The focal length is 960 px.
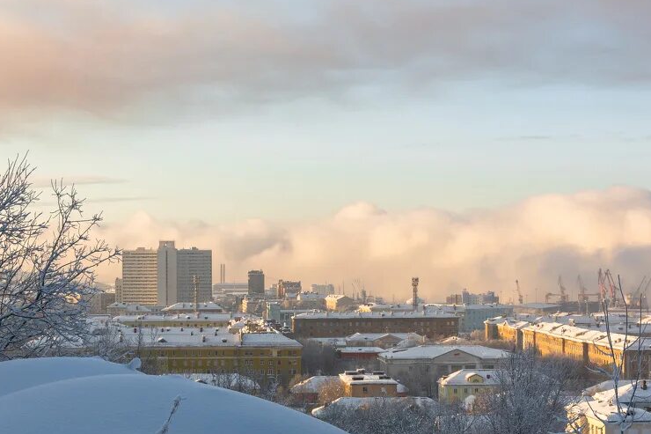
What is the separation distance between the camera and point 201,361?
66345 mm

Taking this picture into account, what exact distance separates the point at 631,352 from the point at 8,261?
1332cm

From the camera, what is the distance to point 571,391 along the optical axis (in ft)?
159

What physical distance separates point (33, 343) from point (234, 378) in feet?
90.0

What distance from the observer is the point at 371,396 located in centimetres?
5456

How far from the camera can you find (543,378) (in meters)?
40.7

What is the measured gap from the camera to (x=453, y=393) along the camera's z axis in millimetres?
64521

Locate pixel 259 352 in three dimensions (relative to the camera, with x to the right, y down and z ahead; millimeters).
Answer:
(-4850, 10030, 70822)

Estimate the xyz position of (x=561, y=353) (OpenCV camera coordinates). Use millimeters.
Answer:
(18838, 10929, 77761)

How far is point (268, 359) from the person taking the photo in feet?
234

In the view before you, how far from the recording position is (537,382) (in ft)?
131

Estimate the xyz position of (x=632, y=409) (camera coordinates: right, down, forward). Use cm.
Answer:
(283, 178, 900)

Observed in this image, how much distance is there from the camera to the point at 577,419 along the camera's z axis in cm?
1019

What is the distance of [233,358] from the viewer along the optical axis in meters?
66.8

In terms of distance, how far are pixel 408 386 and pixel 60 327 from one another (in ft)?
198
